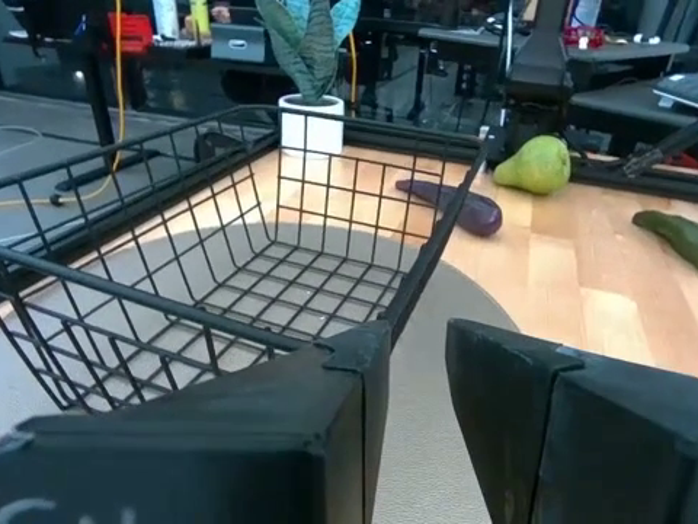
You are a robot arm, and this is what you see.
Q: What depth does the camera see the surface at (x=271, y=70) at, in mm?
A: 2237
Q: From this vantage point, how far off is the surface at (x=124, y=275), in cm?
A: 41.9
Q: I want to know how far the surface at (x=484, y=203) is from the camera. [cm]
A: 53.6
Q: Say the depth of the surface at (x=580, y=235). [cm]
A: 56.2
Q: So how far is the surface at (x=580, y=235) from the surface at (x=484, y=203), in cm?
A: 13.5
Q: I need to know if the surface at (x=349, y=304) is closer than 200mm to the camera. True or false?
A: false
